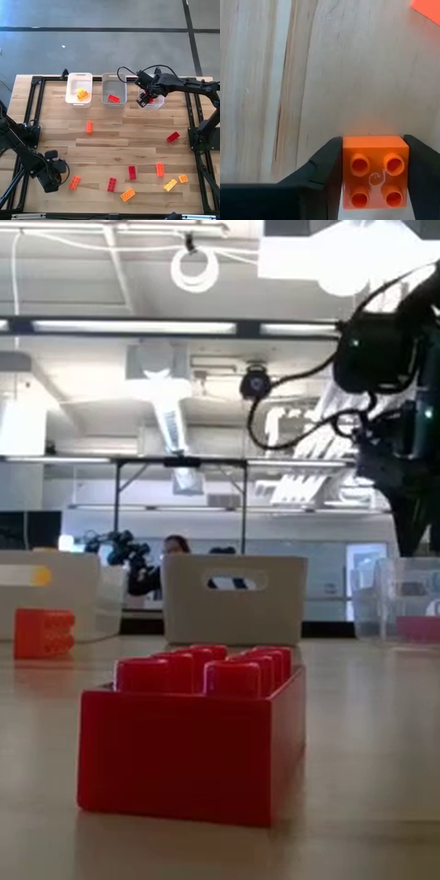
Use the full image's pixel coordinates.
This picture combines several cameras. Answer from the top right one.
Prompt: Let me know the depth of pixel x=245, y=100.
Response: Approx. 11.4 cm

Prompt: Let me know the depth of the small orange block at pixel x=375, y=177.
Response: Approx. 8.8 cm

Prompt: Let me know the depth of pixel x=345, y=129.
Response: Approx. 11.4 cm

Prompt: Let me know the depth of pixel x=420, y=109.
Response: Approx. 11.0 cm

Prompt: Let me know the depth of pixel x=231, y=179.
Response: Approx. 12.2 cm

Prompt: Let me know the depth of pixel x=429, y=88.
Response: Approx. 10.8 cm

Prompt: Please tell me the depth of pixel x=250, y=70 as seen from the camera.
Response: Approx. 11.2 cm

